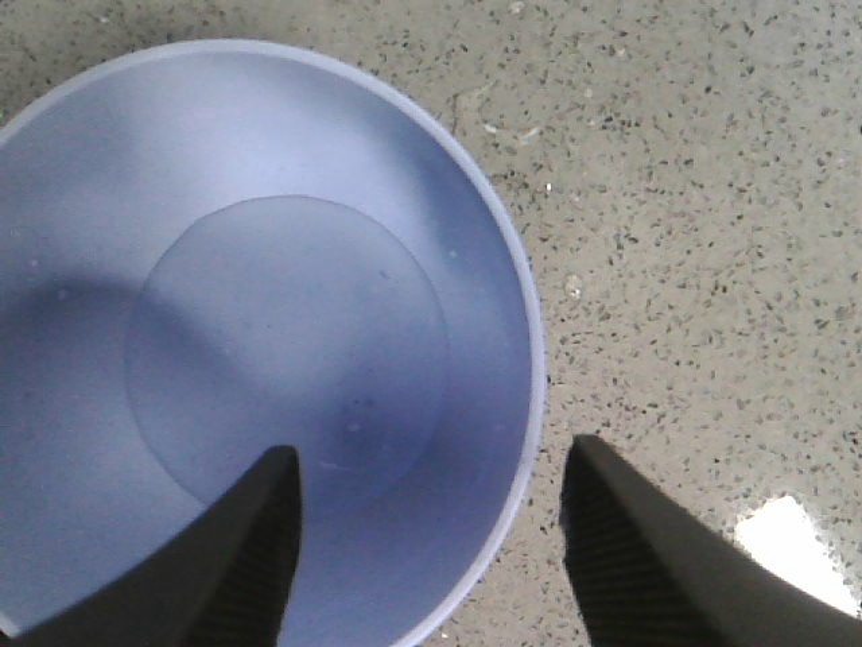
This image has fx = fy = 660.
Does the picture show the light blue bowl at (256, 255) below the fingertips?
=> no
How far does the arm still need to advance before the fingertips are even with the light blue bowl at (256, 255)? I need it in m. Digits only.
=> 0.105
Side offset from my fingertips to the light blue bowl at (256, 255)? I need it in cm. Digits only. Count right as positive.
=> -5.6
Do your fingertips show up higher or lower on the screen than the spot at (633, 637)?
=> higher
